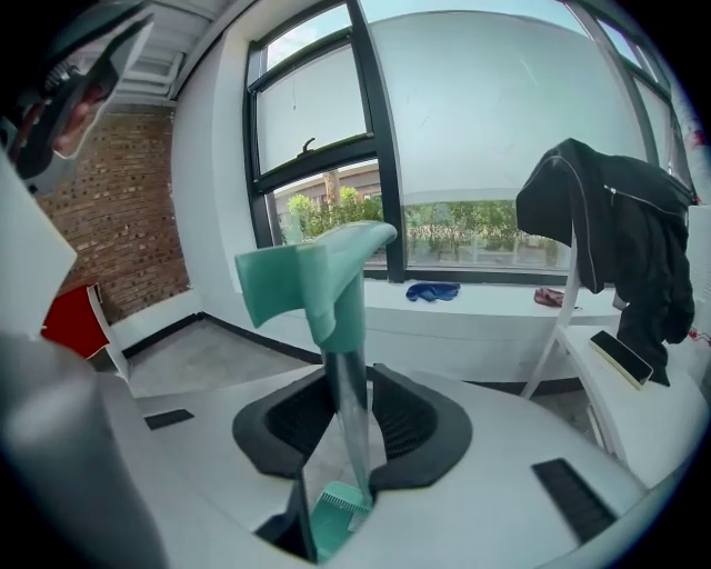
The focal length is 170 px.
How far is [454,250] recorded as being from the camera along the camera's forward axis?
715mm

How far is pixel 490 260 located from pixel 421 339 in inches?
20.55

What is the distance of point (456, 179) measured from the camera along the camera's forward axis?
1.969ft

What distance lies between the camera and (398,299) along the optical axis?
0.610 meters

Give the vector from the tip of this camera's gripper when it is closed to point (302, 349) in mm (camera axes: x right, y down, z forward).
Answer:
(-264, 296, 702)

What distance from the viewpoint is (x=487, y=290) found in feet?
1.872

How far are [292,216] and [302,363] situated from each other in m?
0.904

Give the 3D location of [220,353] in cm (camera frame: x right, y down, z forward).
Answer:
(-94.3, 50.4, 93.3)

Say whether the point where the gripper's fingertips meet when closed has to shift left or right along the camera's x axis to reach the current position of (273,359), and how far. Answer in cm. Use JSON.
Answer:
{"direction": "left", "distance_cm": 47.1}

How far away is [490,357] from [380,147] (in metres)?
0.904

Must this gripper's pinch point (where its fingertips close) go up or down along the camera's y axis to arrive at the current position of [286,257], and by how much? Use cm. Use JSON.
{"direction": "up", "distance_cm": 6.1}

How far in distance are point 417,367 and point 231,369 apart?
1.024m

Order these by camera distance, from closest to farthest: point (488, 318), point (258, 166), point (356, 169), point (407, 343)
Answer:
1. point (488, 318)
2. point (407, 343)
3. point (356, 169)
4. point (258, 166)

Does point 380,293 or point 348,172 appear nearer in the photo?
point 380,293

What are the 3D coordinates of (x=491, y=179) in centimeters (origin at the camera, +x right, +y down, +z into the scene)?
(58.9, -44.3, 53.6)

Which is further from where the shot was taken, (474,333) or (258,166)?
(258,166)

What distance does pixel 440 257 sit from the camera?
2.469ft

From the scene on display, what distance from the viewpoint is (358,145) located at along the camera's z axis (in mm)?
651

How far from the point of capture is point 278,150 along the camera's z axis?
0.825 metres

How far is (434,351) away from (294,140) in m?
1.253

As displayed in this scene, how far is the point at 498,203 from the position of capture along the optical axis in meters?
0.561

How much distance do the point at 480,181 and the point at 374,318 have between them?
737 millimetres

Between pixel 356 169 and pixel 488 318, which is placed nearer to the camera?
pixel 488 318

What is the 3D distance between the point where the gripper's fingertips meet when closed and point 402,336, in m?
0.505

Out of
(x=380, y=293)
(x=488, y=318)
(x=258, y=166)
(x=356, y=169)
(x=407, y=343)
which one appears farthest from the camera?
(x=258, y=166)

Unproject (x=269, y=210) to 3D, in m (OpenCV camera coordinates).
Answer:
(-0.613, -0.511, 1.067)

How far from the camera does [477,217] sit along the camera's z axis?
0.622m
